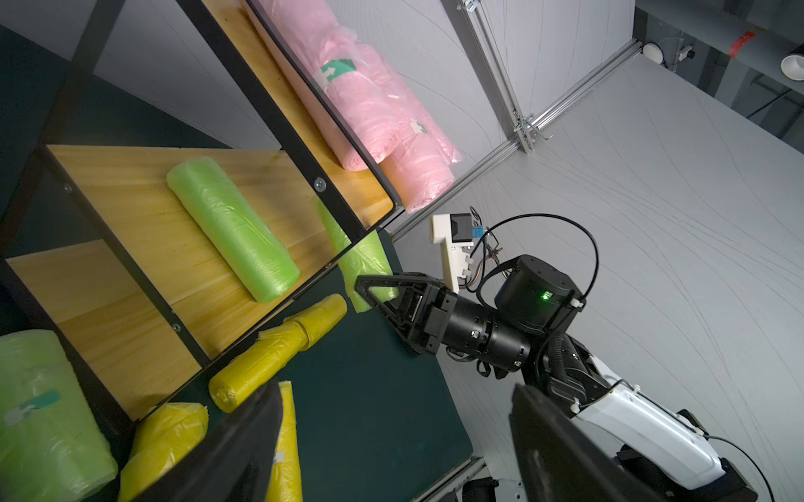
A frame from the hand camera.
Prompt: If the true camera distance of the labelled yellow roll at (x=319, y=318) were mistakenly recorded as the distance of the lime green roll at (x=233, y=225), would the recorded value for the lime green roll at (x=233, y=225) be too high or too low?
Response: too high

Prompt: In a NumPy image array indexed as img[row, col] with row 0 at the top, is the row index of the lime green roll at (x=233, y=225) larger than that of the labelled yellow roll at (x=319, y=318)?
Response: no

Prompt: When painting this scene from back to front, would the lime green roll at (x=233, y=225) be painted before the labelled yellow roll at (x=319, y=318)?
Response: no

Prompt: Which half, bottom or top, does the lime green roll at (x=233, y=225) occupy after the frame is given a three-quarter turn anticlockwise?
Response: top

